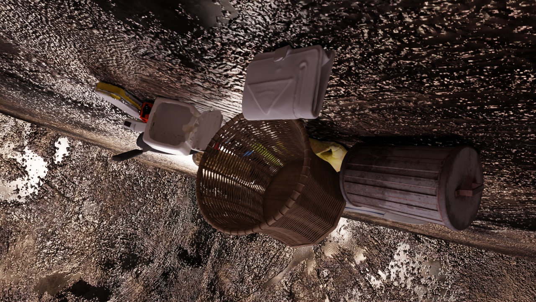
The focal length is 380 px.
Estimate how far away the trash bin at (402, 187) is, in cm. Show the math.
Edge pixels: (339, 185), (483, 188)
Actual size ≈ 24.1 cm
Size in the image = √((483 − 339)² + (188 − 185)²) = 144 px
Depth = focal length × actual size / size in the image = 380 × 24.1 / 144 = 63.6 cm
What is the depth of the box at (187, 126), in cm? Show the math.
Edge pixels: (149, 113), (219, 129)
Actual size ≈ 14.9 cm
Size in the image = √((219 − 149)² + (129 − 113)²) = 72 px
Depth = focal length × actual size / size in the image = 380 × 14.9 / 72 = 78.6 cm
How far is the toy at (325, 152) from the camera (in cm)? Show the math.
Edge pixels: (308, 138), (341, 164)
Actual size ≈ 9.3 cm
Size in the image = √((341 − 308)² + (164 − 138)²) = 42 px
Depth = focal length × actual size / size in the image = 380 × 9.3 / 42 = 84.1 cm
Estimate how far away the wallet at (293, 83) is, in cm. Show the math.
Edge pixels: (244, 81), (328, 81)
Actual size ≈ 9.5 cm
Size in the image = 328 − 244 = 84 px
Depth = focal length × actual size / size in the image = 380 × 9.5 / 84 = 43.0 cm
